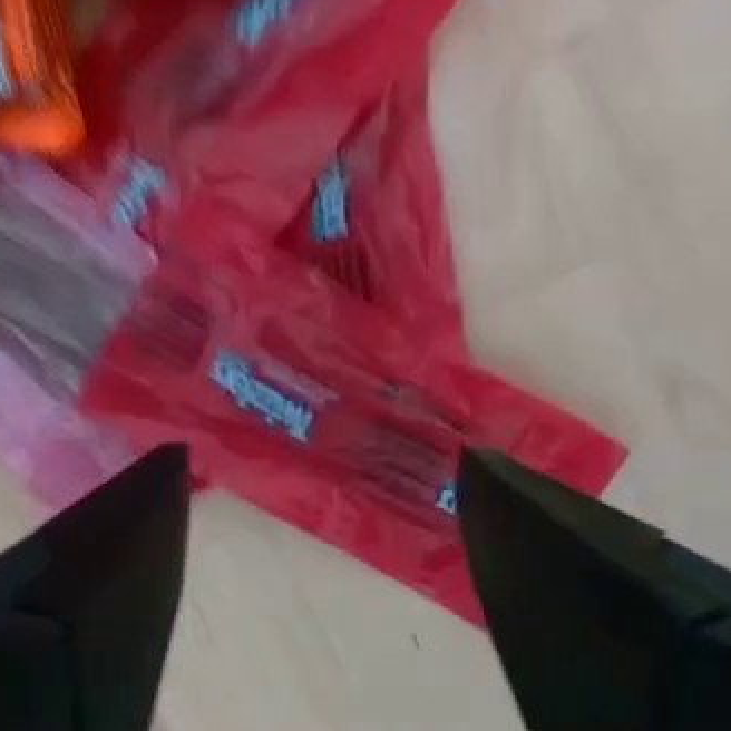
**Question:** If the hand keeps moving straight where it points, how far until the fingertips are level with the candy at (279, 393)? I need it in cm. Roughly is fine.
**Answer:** 5

